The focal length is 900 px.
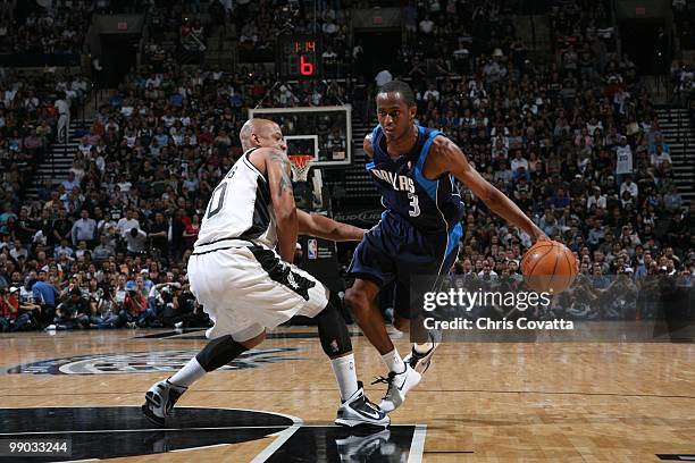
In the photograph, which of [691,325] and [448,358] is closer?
[448,358]

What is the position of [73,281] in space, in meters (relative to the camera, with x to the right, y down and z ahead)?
(-4.71, 0.87, 15.39)

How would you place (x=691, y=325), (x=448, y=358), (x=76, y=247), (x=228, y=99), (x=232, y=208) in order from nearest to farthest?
(x=232, y=208) < (x=448, y=358) < (x=691, y=325) < (x=76, y=247) < (x=228, y=99)

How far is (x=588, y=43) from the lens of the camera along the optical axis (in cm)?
2200

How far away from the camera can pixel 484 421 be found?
16.5 ft

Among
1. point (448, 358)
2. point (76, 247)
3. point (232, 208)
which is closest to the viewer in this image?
point (232, 208)

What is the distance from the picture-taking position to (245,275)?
4.51m

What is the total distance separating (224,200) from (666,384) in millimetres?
3957

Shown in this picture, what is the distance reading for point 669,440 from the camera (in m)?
4.40

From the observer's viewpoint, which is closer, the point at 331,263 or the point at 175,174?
the point at 331,263

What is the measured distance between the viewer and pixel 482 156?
18.0 meters

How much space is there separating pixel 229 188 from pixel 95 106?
19878mm

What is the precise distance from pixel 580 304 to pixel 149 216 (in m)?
8.74

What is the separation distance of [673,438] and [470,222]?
11203mm

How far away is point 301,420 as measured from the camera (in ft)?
16.5

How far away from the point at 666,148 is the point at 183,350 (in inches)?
469

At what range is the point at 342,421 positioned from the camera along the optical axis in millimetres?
4750

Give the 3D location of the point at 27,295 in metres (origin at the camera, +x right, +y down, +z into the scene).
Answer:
(-5.62, 1.13, 15.74)

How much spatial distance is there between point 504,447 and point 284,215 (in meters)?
1.58

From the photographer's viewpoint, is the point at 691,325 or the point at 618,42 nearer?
the point at 691,325

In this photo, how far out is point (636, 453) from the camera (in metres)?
4.10

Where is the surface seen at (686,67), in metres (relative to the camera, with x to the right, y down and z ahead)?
(7.97, -3.86, 21.06)

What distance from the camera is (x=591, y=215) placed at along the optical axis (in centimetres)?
1617
